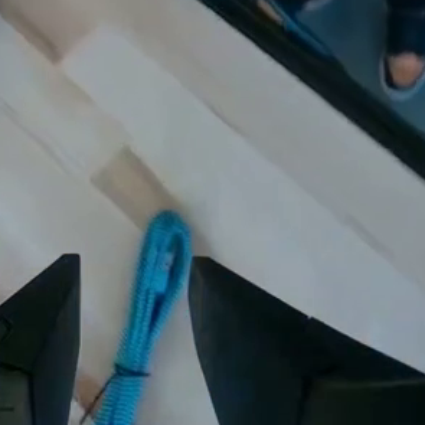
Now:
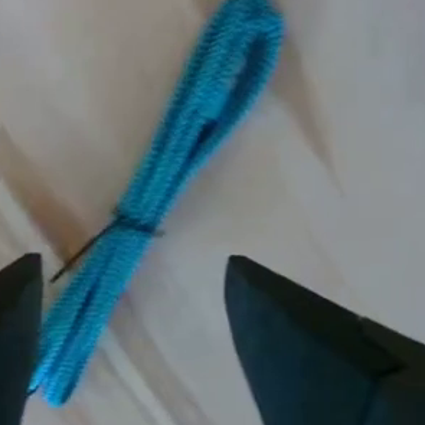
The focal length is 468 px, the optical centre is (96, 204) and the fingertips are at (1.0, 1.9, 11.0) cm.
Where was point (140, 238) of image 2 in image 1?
[135, 379]
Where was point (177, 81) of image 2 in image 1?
[134, 270]
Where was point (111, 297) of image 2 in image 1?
out of view
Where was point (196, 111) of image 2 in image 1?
[149, 290]
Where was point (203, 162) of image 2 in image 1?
[161, 327]
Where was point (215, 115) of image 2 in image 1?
[162, 291]
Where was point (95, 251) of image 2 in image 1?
[107, 394]
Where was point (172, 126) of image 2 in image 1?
[137, 299]
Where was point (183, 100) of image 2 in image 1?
[140, 281]
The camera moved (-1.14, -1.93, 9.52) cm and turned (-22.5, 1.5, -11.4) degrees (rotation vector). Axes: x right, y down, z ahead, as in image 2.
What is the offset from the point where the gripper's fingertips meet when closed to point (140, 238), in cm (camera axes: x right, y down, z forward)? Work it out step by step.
Match in image 1: (135, 379)
Lens distortion: small
With the camera's turn undone = (135, 379) rotated by (22.5, -1.5, 11.4) degrees = (105, 191)
Disparity in y = 191 − 238 = -47 px
Pixels from centre = 191 − 204 = -13 px
Depth = (focal length × move down − pixels from centre × move ahead) / disparity = (468 × (-1.93) − (-13) × 9.52) / (-47) = (-903.24 − (-123.76)) / (-47) = -779.48 / (-47) = 16.6 cm
Right of the camera = (x − centre x) × depth / focal length = (140 − 96) × 16.6 / 468 = 1.6 cm
Down from the camera = (y − centre y) × depth / focal length = (238 − 204) × 16.6 / 468 = 1.2 cm
From the fingertips = (right, down, depth) − fingertips = (1.6, 1.2, 16.6) − (1.0, 1.9, 11.0) = (0.6, -0.7, 5.6) cm
Between the fingers? no
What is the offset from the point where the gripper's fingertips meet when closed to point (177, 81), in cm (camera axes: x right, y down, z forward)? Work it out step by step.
Match in image 1: (134, 270)
Lens distortion: small
With the camera's turn undone = (134, 270) rotated by (22.5, -1.5, 11.4) degrees = (127, 90)
Disparity in x = 127 − 177 = -50 px
Pixels from centre = 127 − 96 = 31 px
Depth = (focal length × move right − pixels from centre × move ahead) / disparity = (468 × (-1.14) − 31 × 9.52) / (-50) = (-533.52 − 295.12) / (-50) = -828.64 / (-50) = 16.6 cm
Right of the camera = (x − centre x) × depth / focal length = (177 − 96) × 16.6 / 468 = 2.9 cm
Down from the camera = (y − centre y) × depth / focal length = (81 − 204) × 16.6 / 468 = -4.4 cm
From the fingertips = (right, down, depth) − fingertips = (2.9, -4.4, 16.6) − (1.0, 1.9, 11.0) = (1.9, -6.3, 5.6) cm
Between the fingers? no
